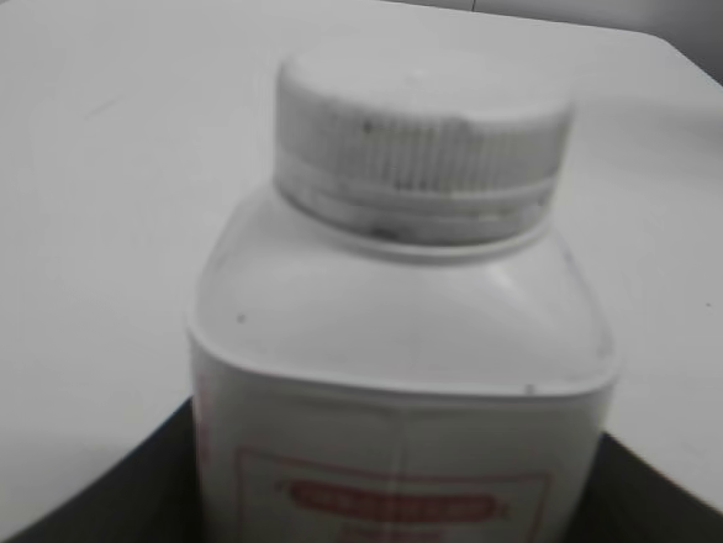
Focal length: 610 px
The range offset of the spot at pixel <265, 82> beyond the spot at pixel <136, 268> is 17 cm.
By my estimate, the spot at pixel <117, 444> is 18 cm from the camera.
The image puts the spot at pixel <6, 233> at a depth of 25 cm.
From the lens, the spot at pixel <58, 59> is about 41 cm away.
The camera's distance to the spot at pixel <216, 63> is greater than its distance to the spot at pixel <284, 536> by 35 cm.
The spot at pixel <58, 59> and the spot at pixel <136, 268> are 25 cm apart.
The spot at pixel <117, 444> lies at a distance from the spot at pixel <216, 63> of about 32 cm.
